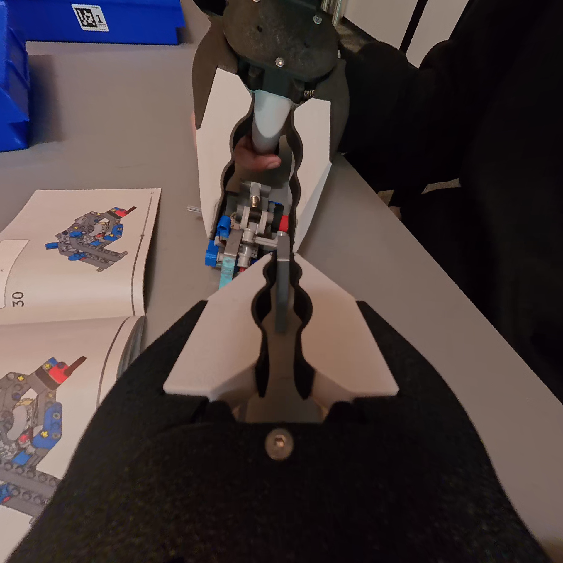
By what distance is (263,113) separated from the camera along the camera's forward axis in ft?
0.584

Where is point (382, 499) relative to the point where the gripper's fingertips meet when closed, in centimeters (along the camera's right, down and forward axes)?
(1.8, 5.4, -11.0)

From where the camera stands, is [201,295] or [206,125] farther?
[201,295]

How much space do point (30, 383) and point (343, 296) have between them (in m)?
0.168

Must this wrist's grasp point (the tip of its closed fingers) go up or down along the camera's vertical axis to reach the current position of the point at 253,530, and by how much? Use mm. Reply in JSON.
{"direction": "down", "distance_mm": 56}

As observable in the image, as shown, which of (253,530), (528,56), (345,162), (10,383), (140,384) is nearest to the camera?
(253,530)

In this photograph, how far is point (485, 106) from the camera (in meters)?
0.240

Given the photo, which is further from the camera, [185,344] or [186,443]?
[185,344]

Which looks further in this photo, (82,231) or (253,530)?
(82,231)

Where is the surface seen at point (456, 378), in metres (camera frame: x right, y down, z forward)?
(0.129, 0.072, 0.174)

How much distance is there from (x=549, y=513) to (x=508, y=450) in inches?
1.28

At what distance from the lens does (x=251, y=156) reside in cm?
20.6

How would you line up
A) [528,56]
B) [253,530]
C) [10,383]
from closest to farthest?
[253,530] → [10,383] → [528,56]

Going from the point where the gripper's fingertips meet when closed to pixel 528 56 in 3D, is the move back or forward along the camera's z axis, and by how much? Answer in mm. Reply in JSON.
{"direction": "forward", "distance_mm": 34}

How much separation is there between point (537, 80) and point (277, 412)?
1.027 feet

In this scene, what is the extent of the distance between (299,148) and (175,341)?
142mm

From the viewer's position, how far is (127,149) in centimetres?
25.4

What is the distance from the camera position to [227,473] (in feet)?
0.150

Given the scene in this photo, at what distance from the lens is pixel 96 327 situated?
152mm

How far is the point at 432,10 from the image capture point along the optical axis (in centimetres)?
195.4

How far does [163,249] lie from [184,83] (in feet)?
0.944

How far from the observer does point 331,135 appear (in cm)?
15.7

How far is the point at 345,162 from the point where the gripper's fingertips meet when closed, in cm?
20.4

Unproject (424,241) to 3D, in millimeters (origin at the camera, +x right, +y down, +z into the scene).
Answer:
(167, -47, 276)

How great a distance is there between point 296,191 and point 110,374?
0.508 ft

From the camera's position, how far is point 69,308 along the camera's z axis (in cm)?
16.1

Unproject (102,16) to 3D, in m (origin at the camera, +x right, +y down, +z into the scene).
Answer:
(-0.300, -0.444, 0.396)
